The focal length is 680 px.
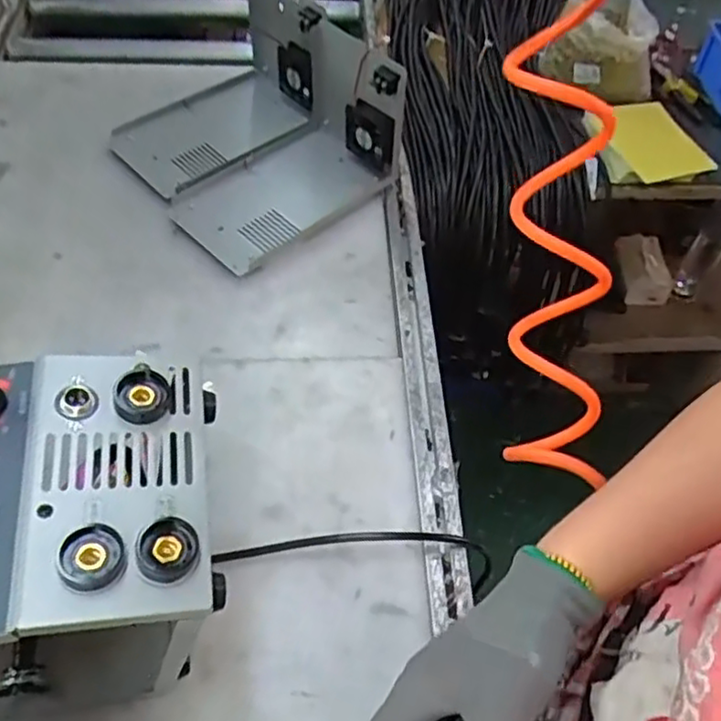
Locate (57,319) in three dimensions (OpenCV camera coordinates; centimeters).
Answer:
(-35.5, -4.8, 81.2)

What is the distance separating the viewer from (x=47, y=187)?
2.927 feet

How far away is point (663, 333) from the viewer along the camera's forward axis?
1370mm

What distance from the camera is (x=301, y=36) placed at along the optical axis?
0.890 m

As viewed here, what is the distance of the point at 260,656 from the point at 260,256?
45.6 cm

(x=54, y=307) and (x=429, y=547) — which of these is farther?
(x=54, y=307)

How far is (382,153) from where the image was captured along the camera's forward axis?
0.911 m

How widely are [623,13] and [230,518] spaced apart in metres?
0.881

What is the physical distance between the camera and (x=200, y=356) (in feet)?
2.584

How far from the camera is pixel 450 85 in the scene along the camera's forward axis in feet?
3.220

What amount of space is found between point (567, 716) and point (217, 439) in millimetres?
436

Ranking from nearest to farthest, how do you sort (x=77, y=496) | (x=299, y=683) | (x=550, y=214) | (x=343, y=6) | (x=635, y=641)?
(x=635, y=641) < (x=77, y=496) < (x=299, y=683) < (x=550, y=214) < (x=343, y=6)

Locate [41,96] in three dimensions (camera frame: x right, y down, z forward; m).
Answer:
(-0.471, -0.391, 1.027)

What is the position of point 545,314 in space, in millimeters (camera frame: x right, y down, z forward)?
(130, -32, 471)

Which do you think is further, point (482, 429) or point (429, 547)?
point (482, 429)

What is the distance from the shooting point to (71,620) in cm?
33.4

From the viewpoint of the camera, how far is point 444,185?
942mm

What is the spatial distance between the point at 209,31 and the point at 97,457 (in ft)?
3.797

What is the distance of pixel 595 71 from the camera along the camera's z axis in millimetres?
996

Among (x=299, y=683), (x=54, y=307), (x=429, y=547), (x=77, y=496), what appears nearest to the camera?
(x=77, y=496)

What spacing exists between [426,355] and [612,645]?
445 mm

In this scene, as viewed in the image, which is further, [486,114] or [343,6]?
[343,6]

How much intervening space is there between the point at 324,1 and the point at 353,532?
1.003 m
